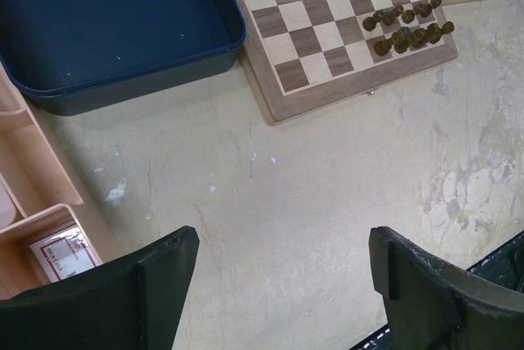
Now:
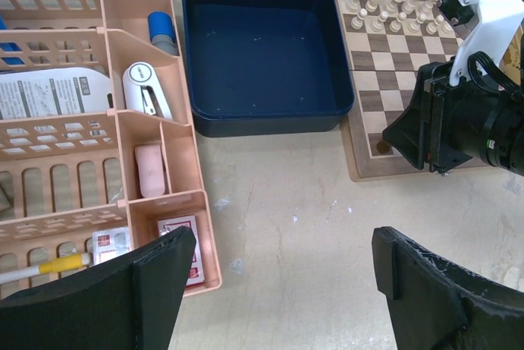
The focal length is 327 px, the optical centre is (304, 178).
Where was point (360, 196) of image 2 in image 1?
[282, 141]
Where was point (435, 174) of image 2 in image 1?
[360, 95]
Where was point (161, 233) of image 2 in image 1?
[40, 258]
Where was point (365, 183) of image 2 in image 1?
[285, 124]
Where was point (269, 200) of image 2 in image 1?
[174, 174]
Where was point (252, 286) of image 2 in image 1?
hidden
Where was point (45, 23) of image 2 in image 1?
out of view
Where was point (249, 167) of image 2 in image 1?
[136, 141]
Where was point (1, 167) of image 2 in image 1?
out of view
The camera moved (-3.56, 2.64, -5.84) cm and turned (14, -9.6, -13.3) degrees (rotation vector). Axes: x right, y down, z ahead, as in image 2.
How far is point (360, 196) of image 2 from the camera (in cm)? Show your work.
Same point in image 1: (282, 141)
Lens distortion: small
With the camera's turn undone = (282, 141) rotated by (-14, 9.6, 13.3) degrees = (337, 223)
Parallax in y = 223 - 196 = 27 px
Pixels from centre = 223 - 178 = 45 px
Depth = (focal length * move down - pixels from centre * move ahead) / parallax = (327 * 2.64 - 45 * (-5.84)) / 27 = (863.28 - (-262.8)) / 27 = 1126.08 / 27 = 41.7 cm
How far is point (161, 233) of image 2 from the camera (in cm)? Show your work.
Same point in image 1: (40, 258)
Lens distortion: small
With the camera's turn undone = (40, 258) rotated by (-14, 9.6, 13.3) degrees = (88, 278)
Parallax in x = 88 - 161 = -73 px
Pixels from centre = 88 - 304 = -216 px
Depth = (focal length * move right - pixels from centre * move ahead) / parallax = (327 * (-3.56) - (-216) * (-5.84)) / (-73) = (-1164.12 - 1261.44) / (-73) = -2425.56 / (-73) = 33.2 cm
